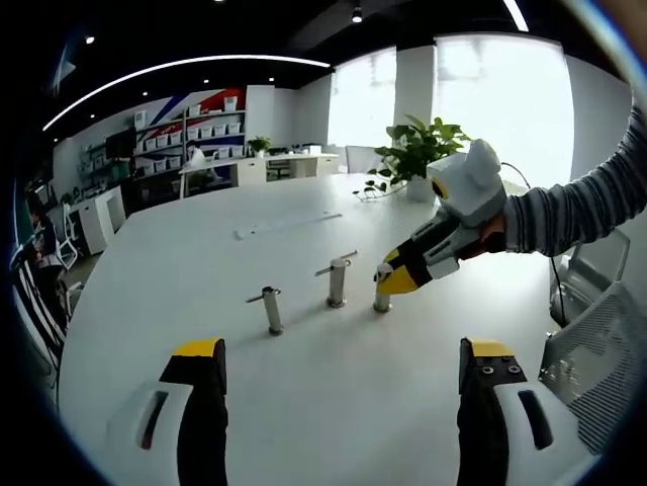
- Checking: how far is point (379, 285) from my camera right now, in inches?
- ~9.7 in
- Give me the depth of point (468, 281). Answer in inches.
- ~13.3 in
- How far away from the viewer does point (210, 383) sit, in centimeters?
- ~6.0 cm
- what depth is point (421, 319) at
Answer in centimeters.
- ~26.2 cm
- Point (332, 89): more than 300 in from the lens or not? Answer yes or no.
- no
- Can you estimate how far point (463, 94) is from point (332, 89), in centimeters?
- ~285.9 cm
